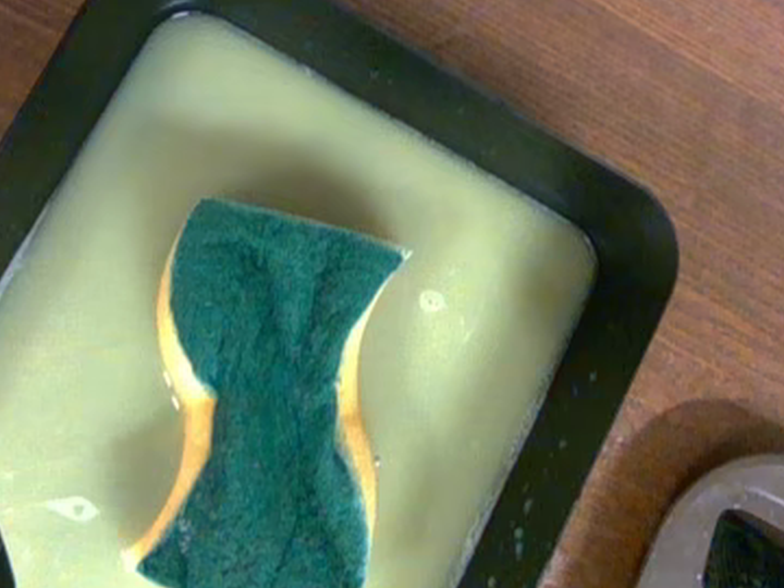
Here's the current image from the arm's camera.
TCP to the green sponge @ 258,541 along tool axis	3.2 in
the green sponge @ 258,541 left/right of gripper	Left
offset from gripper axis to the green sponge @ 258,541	1.2 in to the left and 3.0 in down
